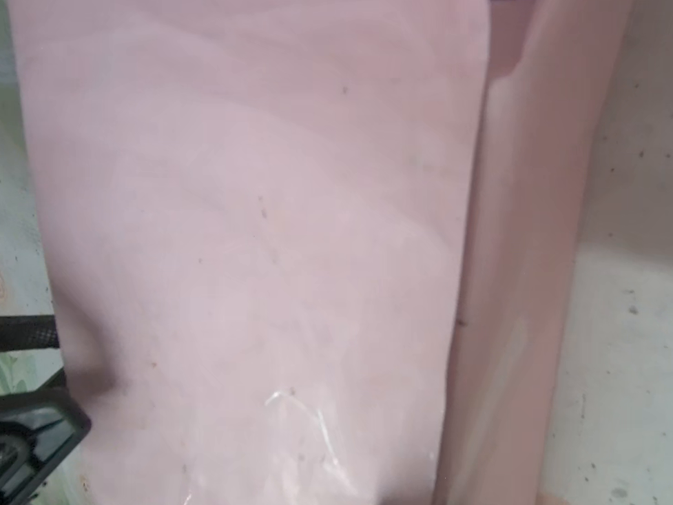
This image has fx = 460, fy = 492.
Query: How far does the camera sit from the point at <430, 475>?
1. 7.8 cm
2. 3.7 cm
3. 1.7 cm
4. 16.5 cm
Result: 1
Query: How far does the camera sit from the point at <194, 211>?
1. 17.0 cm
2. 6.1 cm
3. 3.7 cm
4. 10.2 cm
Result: 4
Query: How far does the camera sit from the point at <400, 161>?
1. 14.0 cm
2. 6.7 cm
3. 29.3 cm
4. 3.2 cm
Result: 2
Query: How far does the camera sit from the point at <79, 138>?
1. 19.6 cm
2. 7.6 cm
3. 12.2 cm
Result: 3
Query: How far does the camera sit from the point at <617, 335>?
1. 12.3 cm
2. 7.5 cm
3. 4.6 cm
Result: 1
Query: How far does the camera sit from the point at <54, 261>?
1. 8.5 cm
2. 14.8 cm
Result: 2
